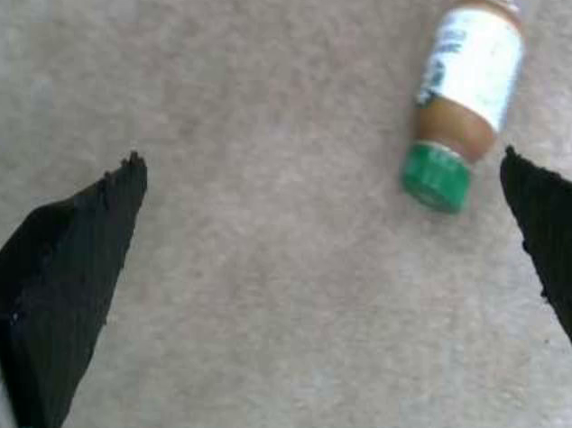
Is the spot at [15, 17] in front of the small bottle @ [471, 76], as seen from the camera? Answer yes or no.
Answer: No.
